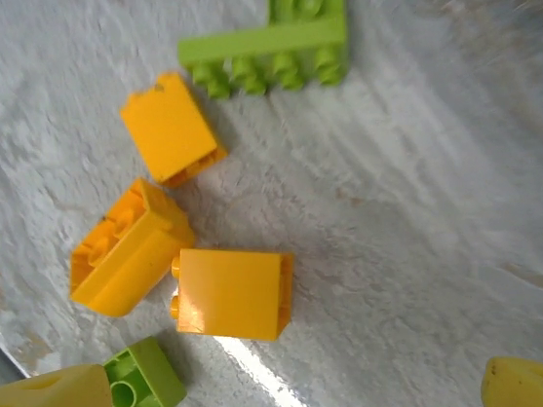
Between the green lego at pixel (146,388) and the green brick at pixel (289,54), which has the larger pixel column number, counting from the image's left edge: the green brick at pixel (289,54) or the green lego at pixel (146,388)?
The green brick
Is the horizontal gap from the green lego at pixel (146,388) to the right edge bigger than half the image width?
Yes
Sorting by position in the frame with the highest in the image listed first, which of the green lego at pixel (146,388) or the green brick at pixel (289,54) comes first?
The green brick
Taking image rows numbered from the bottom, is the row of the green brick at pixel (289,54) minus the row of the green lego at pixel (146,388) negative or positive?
Positive
